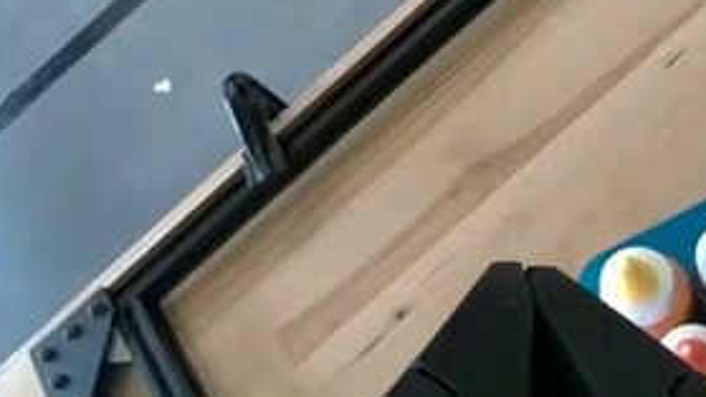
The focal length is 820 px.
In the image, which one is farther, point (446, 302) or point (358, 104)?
point (358, 104)

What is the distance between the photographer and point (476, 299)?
92 millimetres

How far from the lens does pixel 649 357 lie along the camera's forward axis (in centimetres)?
7.5

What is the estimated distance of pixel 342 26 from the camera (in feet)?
5.653

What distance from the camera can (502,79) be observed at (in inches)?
18.33

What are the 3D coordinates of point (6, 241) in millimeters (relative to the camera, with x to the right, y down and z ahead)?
(-764, 94, 1946)

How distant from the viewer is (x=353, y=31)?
1.703m

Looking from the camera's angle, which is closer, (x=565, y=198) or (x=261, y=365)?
(x=565, y=198)

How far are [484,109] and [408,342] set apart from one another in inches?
5.42

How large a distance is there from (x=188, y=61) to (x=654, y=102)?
5.201 ft

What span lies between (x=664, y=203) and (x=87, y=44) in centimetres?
189.4

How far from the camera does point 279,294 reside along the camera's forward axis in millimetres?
483

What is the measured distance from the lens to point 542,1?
471 millimetres

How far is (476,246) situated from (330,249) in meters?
0.089

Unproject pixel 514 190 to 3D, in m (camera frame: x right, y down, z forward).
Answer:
(0.088, -0.004, 0.438)

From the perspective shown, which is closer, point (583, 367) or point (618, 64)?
point (583, 367)

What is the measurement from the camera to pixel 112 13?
2078 millimetres
